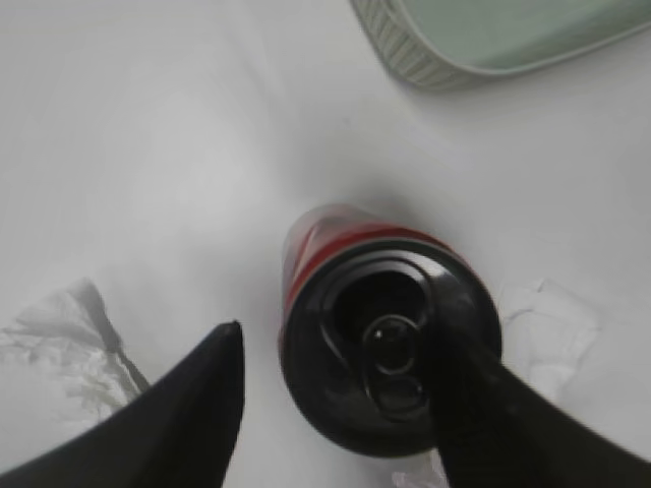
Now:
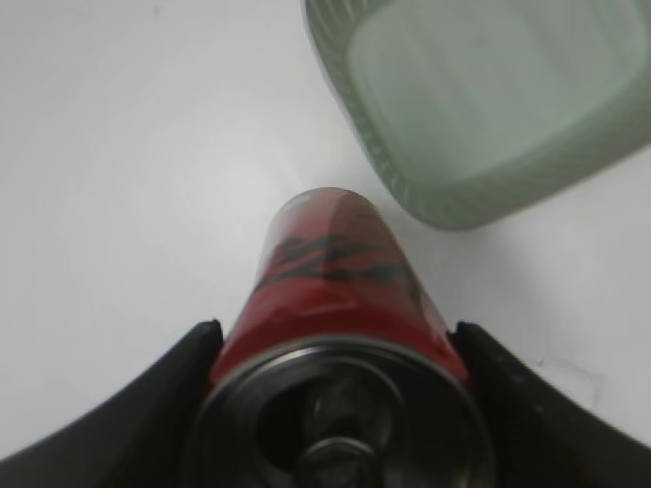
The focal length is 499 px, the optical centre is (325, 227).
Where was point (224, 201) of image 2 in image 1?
[157, 46]
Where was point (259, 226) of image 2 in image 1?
[205, 84]
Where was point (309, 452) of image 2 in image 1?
moved
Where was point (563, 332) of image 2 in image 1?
[566, 247]
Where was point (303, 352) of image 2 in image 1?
moved
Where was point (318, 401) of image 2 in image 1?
moved
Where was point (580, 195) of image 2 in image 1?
[601, 83]
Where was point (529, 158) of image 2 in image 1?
[549, 29]
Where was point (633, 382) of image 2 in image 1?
[638, 310]
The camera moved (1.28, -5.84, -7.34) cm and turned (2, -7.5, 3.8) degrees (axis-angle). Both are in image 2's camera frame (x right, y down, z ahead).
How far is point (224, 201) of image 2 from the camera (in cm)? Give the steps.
In image 1: (157, 46)
Lens distortion: small
Without the rotation = (157, 46) rotated by (-2, 7.5, -3.8) degrees = (218, 80)
Disparity in y = 80 - 201 = -121 px
Pixels from centre = 80 - 227 = -147 px
Depth = (focal length * move down - pixels from centre * move ahead) / disparity = (499 * (-5.84) - (-147) * (-7.34)) / (-121) = (-2914.16 - 1078.98) / (-121) = -3993.14 / (-121) = 33.0 cm
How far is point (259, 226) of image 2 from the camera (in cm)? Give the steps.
In image 1: (205, 84)
Lens distortion: small
Without the rotation = (205, 84) rotated by (-2, 7.5, -3.8) degrees = (265, 112)
Disparity in y = 112 - 226 = -114 px
Pixels from centre = 112 - 227 = -115 px
Depth = (focal length * move down - pixels from centre * move ahead) / disparity = (499 * (-5.84) - (-115) * (-7.34)) / (-114) = (-2914.16 - 844.1) / (-114) = -3758.26 / (-114) = 33.0 cm
